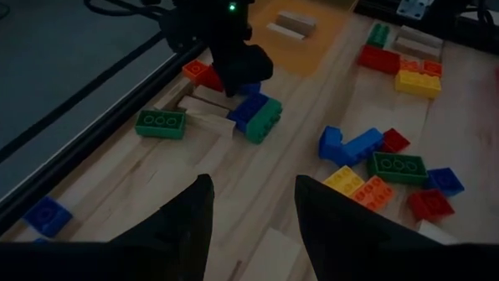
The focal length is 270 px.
Prompt: If you extend the line from the yellow brick located at (343, 181) through the small blue brick located at (48, 216) beyond the small blue brick located at (48, 216), does it keep heading left or right horizontally?
(A) left (B) right
Response: (A)

Prompt: After a top-bottom mirror of this image, would the small blue brick located at (48, 216) sit in the left or right half?
(A) left (B) right
Response: (A)

Prompt: Suppose the image is rotated 180 degrees. Which of the green brick located at (159, 123) or the yellow brick located at (343, 181) would end up nearer the top edge?
(A) the yellow brick (B) the green brick
Response: (A)

Prompt: If I want to set a napkin beside the yellow brick located at (343, 181) on the side away from the green brick located at (159, 123), which side of the yellow brick located at (343, 181) is that in the image, right or left?
(A) right (B) left
Response: (A)

Prompt: To crop the green brick located at (159, 123) out of the photo while keeping the yellow brick located at (343, 181), which edge should you trim from: top or bottom?
(A) bottom (B) top
Response: (B)

